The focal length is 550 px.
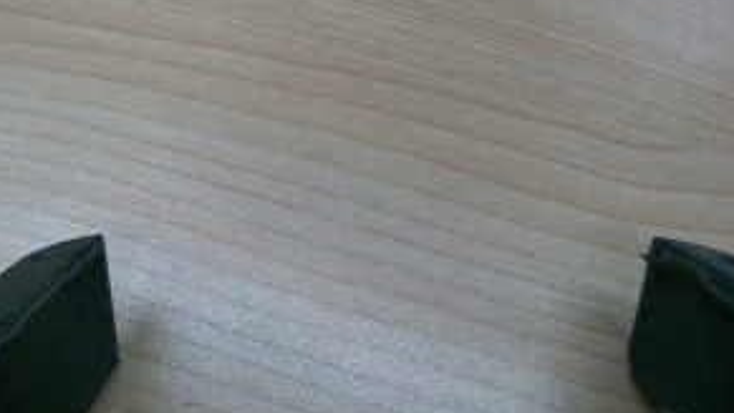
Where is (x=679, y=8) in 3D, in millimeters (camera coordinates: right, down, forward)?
(76, -48, 142)

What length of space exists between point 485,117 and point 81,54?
9.4 centimetres

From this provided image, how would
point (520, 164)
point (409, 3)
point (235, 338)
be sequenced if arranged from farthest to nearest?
point (409, 3), point (520, 164), point (235, 338)

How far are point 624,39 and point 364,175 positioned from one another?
7.3 centimetres

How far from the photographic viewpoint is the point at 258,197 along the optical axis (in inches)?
4.32

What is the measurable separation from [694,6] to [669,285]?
3.79 inches

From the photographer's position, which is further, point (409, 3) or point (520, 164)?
point (409, 3)

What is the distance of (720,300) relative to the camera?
0.07 meters

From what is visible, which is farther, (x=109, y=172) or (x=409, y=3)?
(x=409, y=3)

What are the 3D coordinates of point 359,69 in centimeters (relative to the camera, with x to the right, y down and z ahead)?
(-0.2, -3.1, 12.7)

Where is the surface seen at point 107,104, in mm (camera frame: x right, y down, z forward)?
(-58, -23, 118)

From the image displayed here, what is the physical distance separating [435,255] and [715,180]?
61 millimetres

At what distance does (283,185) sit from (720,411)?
3.12 inches

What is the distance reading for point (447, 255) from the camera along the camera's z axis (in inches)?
4.20

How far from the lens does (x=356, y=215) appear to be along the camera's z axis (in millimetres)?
109

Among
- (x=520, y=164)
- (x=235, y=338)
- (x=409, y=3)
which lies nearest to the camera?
(x=235, y=338)

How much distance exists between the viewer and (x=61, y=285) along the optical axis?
0.07 metres

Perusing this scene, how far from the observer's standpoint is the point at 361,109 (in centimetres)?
12.2

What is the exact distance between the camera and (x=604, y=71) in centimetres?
13.1

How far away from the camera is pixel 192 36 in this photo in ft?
0.42

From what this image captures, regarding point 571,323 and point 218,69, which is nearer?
point 571,323

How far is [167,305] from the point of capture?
98mm

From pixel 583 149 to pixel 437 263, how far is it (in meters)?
0.04
